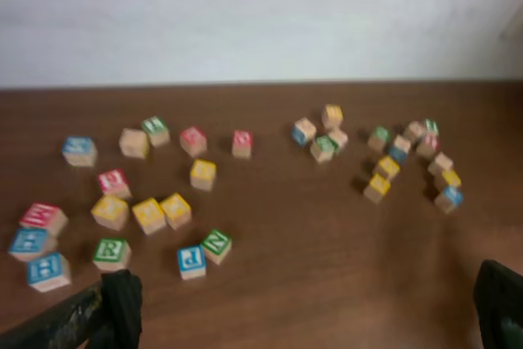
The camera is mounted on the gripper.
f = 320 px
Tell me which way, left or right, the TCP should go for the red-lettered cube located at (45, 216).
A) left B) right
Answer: A
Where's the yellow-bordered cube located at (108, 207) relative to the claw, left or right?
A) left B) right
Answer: A
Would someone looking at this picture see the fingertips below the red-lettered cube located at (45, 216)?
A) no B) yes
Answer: B
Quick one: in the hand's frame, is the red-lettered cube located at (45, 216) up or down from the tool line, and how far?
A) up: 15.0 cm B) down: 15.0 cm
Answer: B
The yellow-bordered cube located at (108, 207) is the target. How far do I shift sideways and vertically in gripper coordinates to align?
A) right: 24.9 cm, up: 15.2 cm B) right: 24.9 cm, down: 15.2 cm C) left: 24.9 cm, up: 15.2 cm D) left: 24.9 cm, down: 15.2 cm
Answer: D
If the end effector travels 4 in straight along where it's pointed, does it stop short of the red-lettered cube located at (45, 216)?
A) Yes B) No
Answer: A
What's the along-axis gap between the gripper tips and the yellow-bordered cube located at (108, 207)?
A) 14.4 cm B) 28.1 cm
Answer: B
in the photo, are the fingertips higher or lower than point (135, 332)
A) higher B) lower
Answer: A
